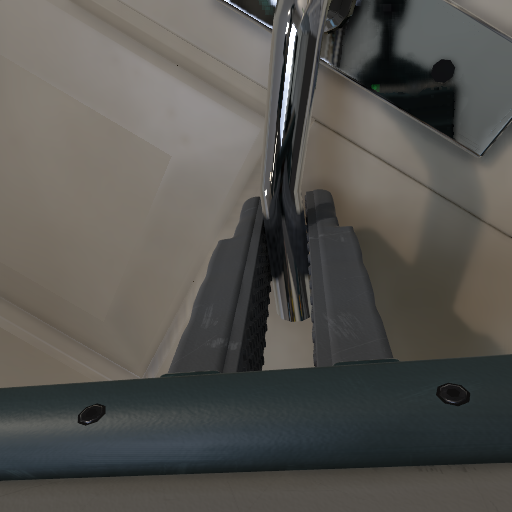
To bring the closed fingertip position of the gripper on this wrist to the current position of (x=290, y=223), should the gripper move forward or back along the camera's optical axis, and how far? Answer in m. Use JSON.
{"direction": "back", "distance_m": 0.046}

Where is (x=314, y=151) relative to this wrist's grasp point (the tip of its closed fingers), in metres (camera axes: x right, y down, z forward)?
(0.012, -0.031, 0.004)

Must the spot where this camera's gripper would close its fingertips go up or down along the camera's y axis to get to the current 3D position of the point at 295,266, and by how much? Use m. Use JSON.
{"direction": "down", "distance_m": 0.021}

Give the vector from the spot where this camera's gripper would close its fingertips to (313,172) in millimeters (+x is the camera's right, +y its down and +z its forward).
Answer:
(12, -23, 9)

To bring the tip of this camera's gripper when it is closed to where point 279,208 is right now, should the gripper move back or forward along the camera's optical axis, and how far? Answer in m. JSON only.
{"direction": "back", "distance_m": 0.049}

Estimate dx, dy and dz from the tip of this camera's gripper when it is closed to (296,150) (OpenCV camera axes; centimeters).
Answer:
(-0.2, -1.7, -5.9)

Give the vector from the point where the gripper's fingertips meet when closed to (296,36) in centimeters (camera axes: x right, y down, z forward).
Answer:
(-0.4, -4.6, -7.6)

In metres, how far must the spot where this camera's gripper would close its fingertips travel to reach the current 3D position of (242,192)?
0.04

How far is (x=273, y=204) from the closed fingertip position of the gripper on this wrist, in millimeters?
51

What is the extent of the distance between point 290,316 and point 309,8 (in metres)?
0.11

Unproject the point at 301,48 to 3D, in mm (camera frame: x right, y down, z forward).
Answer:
(13, -61, 133)

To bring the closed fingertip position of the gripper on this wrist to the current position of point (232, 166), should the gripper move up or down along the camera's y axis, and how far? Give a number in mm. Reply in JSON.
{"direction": "up", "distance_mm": 29}

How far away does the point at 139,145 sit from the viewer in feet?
0.78

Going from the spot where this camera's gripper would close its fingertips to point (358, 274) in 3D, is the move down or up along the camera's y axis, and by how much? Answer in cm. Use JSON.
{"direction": "down", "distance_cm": 2.3}

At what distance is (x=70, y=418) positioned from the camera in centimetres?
7.6

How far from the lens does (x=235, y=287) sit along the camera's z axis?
0.13 meters

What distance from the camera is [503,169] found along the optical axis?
0.637ft

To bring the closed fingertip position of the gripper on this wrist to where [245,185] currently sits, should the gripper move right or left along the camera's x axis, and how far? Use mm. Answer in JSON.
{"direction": "left", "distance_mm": 21}
